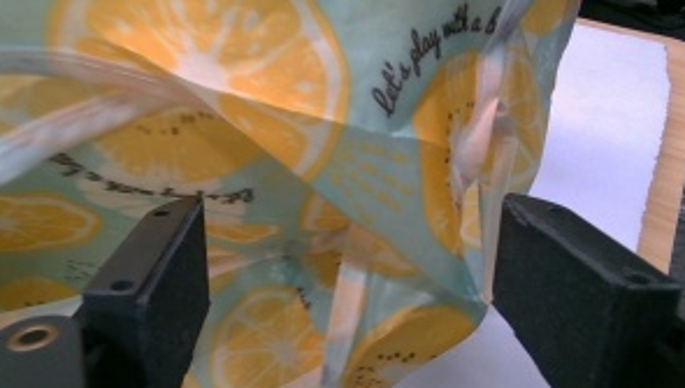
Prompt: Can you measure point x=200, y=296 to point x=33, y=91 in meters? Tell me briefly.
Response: Straight line: 0.049 m.

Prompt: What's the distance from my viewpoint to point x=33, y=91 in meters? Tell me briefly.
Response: 0.090 m from the camera.

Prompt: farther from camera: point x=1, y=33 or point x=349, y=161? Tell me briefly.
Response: Farther: point x=349, y=161

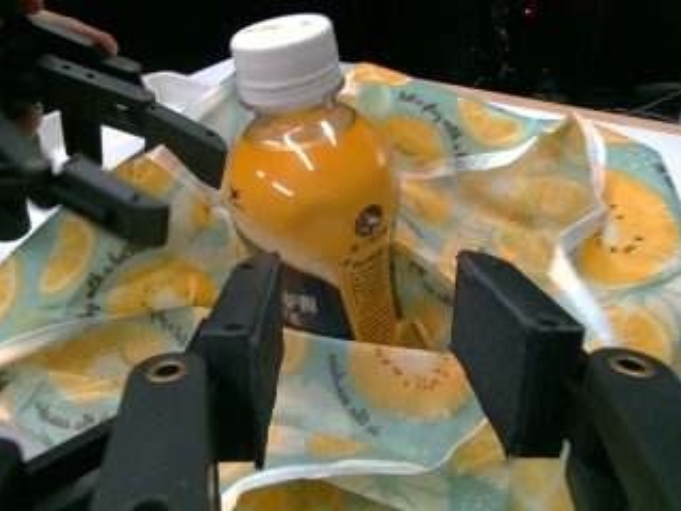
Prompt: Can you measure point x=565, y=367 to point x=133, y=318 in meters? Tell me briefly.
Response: Straight line: 0.175 m.

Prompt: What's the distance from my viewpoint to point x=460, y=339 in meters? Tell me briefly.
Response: 0.098 m from the camera.

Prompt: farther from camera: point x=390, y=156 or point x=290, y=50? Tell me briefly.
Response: Farther: point x=390, y=156

